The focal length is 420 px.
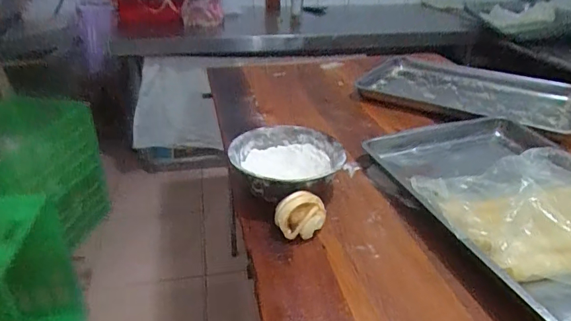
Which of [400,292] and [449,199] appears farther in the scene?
[449,199]

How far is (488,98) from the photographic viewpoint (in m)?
1.350

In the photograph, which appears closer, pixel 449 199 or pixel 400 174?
pixel 449 199

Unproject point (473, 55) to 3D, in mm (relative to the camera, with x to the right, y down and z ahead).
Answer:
(904, -503, 2019)

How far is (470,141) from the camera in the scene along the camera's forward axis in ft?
3.410

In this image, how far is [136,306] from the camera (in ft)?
4.745

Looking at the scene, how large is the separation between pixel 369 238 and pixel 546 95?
92.7cm

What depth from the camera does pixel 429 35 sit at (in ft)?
6.504

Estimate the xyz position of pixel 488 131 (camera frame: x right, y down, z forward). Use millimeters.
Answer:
(499, -71, 1035)

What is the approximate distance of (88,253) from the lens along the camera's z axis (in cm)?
161.3

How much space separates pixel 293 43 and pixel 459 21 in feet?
2.566

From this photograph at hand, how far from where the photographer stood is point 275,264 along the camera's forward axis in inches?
26.58

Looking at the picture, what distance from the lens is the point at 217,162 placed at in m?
2.311

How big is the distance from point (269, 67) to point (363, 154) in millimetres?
959

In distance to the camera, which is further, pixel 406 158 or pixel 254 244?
pixel 406 158

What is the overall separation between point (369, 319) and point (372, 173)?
15.83 inches

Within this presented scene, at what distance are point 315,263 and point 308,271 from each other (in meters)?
0.018

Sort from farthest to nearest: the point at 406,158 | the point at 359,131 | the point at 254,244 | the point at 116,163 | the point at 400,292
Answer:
1. the point at 116,163
2. the point at 359,131
3. the point at 406,158
4. the point at 254,244
5. the point at 400,292

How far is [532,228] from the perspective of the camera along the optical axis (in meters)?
0.649

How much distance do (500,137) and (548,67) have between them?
1.240 meters

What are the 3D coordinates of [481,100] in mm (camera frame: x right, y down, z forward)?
(624, -193, 1338)

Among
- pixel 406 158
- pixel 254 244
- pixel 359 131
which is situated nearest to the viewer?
pixel 254 244

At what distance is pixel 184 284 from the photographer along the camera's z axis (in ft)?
4.948
